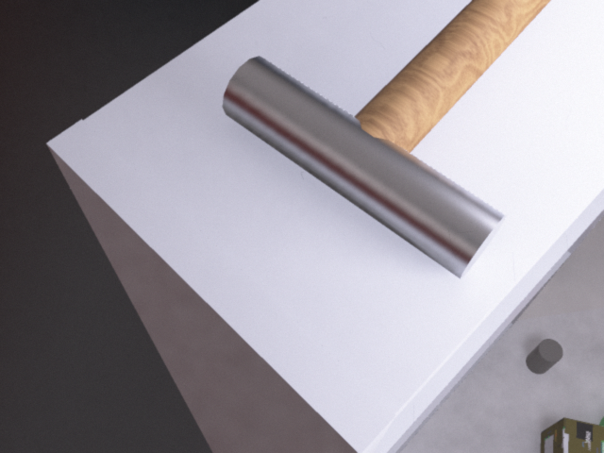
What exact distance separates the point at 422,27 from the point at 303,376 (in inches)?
6.60

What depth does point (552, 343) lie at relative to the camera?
34.54 inches

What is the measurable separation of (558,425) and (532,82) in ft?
2.144

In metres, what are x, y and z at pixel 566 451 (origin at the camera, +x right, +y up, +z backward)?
(0.313, -0.266, -0.781)

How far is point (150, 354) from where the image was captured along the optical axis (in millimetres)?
1650

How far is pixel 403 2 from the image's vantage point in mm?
303

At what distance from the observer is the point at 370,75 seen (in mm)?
281

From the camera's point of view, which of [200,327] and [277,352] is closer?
[277,352]

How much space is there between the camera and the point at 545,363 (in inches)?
34.46

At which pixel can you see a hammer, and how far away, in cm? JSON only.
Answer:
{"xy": [390, 131], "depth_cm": 23.7}

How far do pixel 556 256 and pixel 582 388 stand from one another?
1.646 ft

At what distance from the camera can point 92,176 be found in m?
0.254

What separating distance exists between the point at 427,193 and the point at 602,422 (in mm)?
789

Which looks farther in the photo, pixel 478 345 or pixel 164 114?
pixel 478 345

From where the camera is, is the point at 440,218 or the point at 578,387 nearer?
the point at 440,218

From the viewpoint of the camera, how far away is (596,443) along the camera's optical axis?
78.6cm

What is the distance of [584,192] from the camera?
25.5cm

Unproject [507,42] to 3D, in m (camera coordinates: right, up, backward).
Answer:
(0.084, 0.075, -0.271)
